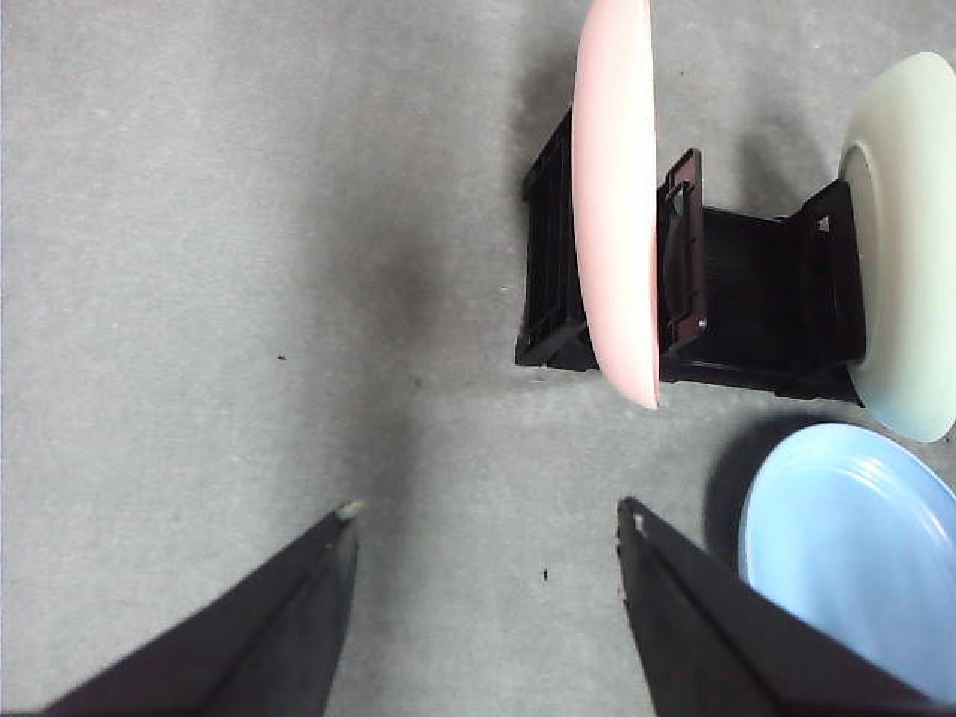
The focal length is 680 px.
Query: whats the distance gripper tips -> the green plate seen at x=904, y=254
A. 13.5 centimetres
B. 27.5 centimetres
C. 6.6 centimetres
D. 3.2 centimetres
Result: B.
Query: How far forward, along the gripper's axis, is the rack seen at x=747, y=299 from the tips of the jaws?
A. 17.8 centimetres
B. 31.5 centimetres
Result: B.
Query: So is the blue plate seen at x=852, y=553 left of the fingers, or right of them?
A. right
B. left
Result: A.
Query: Must the jaws be moved left so they line up with the rack seen at x=747, y=299?
A. Yes
B. No
Result: B.
Query: remaining TCP advance to the blue plate seen at x=852, y=553?
A. 12.3 centimetres
B. 23.7 centimetres
C. 6.4 centimetres
D. 45.5 centimetres
Result: B.
Query: What's the image-vertical offset of the blue plate seen at x=852, y=553 from the gripper's line in the wrist camera?
A. up: 18.1 centimetres
B. down: 18.1 centimetres
Result: B.
